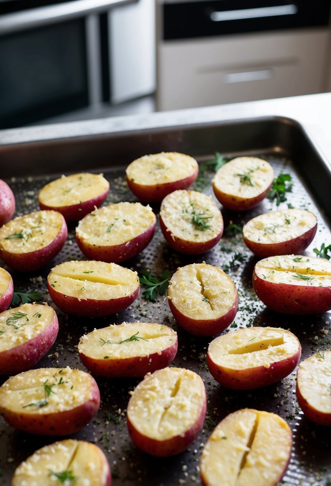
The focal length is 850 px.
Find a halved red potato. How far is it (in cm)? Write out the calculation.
Position in the image: (128, 349)
Edge pixels: (79, 354), (177, 343)
Span in the image = √((177 − 79)² + (354 − 343)²) = 99 px
Physical span ≈ 6.7 cm
Depth = focal length × physical span ÷ span in the image = 850 × 6.7 ÷ 99 = 57.5 cm
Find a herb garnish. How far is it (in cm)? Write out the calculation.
Position in the image: (280, 188)
Edge pixels: (276, 205), (288, 174)
Span in the image = √((288 − 276)² + (205 − 174)²) = 33 px
Physical span ≈ 2.9 cm
Depth = focal length × physical span ÷ span in the image = 850 × 2.9 ÷ 33 = 74.7 cm
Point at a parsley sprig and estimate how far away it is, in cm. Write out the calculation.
Position in the image: (153, 284)
Edge pixels: (143, 291), (170, 275)
Span in the image = √((170 − 143)² + (291 − 275)²) = 31 px
Physical span ≈ 2.4 cm
Depth = focal length × physical span ÷ span in the image = 850 × 2.4 ÷ 31 = 65.8 cm
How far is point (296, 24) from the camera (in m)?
1.10
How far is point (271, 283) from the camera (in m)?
0.62
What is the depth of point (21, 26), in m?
0.99
